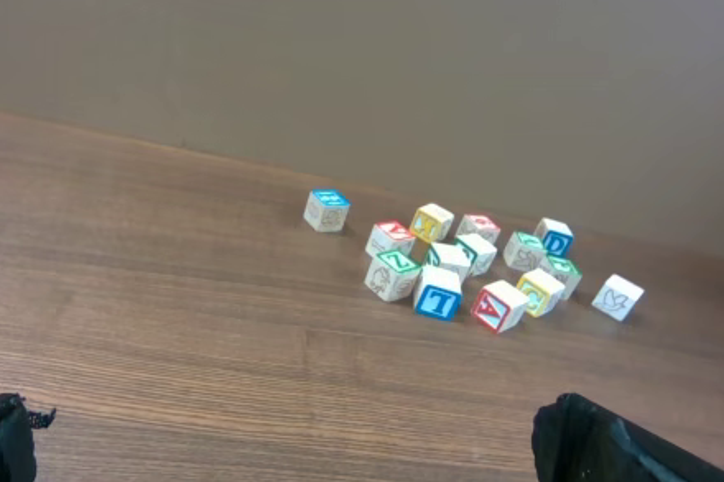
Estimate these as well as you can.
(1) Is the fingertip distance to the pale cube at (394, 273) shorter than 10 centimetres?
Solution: no
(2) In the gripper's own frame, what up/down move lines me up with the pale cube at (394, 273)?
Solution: down 14.5 centimetres
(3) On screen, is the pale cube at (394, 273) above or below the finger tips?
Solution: above
